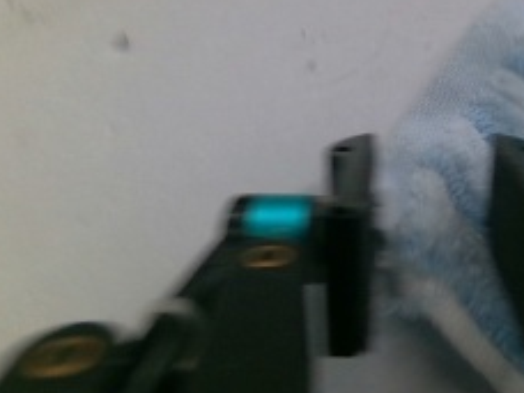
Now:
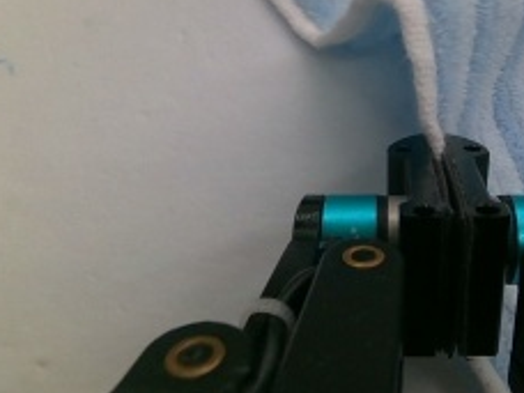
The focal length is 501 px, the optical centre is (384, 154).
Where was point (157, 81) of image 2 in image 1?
[88, 184]
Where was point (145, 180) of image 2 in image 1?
[83, 291]
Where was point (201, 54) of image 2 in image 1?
[128, 145]
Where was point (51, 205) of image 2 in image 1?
out of view
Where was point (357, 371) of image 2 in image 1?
on the gripper
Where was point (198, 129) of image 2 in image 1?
[130, 227]
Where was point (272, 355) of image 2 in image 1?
on the gripper
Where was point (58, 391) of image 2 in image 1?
out of view
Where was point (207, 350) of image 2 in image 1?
on the gripper
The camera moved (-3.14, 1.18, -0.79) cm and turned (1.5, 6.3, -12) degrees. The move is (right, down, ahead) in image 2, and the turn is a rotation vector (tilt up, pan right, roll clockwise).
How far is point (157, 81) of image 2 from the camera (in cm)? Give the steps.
Same point in image 1: (88, 184)
Lens distortion: small
Without the rotation = (88, 184) rotated by (-1.5, -6.3, 12) degrees = (7, 127)
Shift in x = 7 − 157 = -150 px
Pixels from centre = 7 − 384 = -377 px
Depth = (focal length × move right − pixels from centre × move ahead) ÷ shift = (501 × (-3.14) − (-377) × (-0.79)) ÷ (-150) = (-1573.14 − 297.83) ÷ (-150) = -1870.97 ÷ (-150) = 12.5 cm
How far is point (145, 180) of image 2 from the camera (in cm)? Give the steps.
Same point in image 1: (83, 291)
Lens distortion: small
Without the rotation = (83, 291) rotated by (-1.5, -6.3, 12) degrees = (-26, 239)
Shift in x = -26 − 145 = -171 px
Pixels from centre = -26 − 384 = -410 px
Depth = (focal length × move right − pixels from centre × move ahead) ÷ shift = (501 × (-3.14) − (-410) × (-0.79)) ÷ (-171) = (-1573.14 − 323.9) ÷ (-171) = -1897.04 ÷ (-171) = 11.1 cm
